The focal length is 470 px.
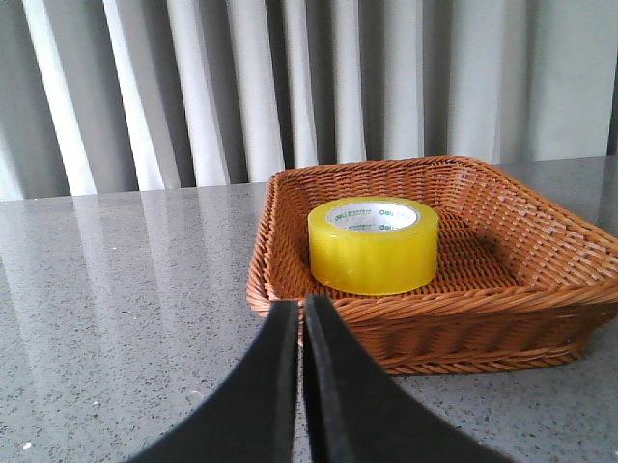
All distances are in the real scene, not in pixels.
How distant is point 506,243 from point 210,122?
0.485m

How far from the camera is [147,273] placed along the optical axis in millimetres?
477

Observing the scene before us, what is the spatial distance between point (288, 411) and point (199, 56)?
0.709 meters

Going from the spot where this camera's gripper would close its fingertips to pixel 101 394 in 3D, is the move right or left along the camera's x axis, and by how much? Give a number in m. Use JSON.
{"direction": "left", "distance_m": 0.134}

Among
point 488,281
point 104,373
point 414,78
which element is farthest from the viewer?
point 414,78

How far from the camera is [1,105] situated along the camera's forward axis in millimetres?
722

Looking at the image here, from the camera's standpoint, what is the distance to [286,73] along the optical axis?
2.470 feet

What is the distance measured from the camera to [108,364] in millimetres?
343

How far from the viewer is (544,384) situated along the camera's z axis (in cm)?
29.5

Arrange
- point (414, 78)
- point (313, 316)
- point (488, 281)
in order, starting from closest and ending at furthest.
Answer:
1. point (313, 316)
2. point (488, 281)
3. point (414, 78)

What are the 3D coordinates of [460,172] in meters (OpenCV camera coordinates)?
(0.173, -0.046, 0.548)

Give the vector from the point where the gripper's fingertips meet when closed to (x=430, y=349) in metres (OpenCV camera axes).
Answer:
(0.074, 0.051, 0.175)

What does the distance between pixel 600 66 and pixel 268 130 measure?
0.504 meters

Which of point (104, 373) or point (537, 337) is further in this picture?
point (104, 373)

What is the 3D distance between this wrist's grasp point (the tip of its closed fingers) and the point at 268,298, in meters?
0.165

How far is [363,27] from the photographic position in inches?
28.03

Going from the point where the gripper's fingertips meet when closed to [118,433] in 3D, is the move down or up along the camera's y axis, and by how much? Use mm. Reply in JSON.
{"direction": "down", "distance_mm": 96}

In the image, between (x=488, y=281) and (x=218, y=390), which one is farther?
(x=488, y=281)

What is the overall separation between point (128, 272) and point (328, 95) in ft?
1.416

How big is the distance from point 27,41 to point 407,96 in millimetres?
577

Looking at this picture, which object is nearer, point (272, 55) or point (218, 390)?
point (218, 390)

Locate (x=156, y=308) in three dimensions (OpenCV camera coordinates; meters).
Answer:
(-0.131, 0.082, 0.411)

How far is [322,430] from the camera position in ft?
0.269

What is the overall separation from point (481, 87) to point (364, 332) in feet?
1.885

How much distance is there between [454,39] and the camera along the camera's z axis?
2.368 ft

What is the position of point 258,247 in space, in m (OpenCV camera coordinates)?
(-0.037, 0.025, 0.343)

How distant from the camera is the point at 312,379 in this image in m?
0.096
